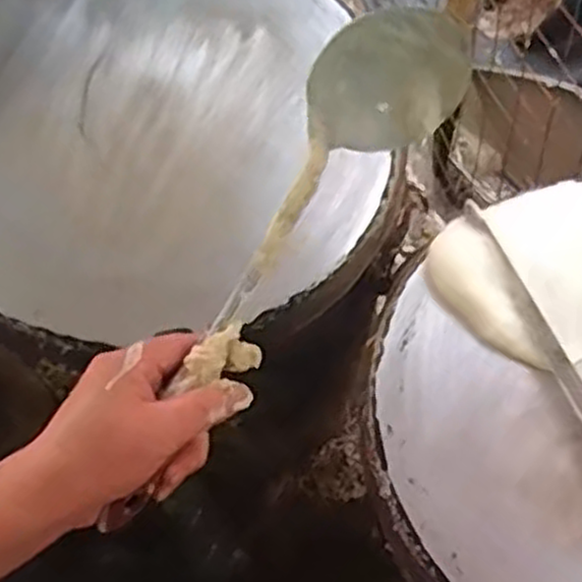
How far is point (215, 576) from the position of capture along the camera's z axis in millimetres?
1169

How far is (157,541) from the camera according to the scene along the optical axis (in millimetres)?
1335

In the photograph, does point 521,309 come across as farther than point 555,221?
No

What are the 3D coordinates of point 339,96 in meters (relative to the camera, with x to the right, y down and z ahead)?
(0.031, -0.111, 0.463)

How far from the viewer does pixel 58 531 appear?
39.2 centimetres

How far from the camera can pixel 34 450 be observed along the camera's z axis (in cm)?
38.3

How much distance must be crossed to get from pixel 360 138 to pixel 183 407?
0.203 m

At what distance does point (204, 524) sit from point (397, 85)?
3.459 feet

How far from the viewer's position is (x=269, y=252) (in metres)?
0.438

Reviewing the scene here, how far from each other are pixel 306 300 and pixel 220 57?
0.215 m

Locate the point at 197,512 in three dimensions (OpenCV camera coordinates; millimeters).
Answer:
(-167, 402, 1352)

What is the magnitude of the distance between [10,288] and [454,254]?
0.326 meters

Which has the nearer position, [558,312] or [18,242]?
[558,312]

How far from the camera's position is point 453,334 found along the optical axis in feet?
1.786

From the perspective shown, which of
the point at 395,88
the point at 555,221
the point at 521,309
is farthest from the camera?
the point at 555,221

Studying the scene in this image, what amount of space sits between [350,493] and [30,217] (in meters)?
0.563

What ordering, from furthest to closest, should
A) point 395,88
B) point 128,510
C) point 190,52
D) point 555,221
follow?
point 190,52 → point 555,221 → point 395,88 → point 128,510

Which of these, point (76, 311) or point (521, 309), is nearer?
point (521, 309)

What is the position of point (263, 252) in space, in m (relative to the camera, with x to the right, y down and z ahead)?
(-0.014, -0.019, 0.437)

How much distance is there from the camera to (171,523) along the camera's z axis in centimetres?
134.6

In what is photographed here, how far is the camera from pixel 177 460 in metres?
0.411

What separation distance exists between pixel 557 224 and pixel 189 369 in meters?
0.324

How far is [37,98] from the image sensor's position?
64.4 cm
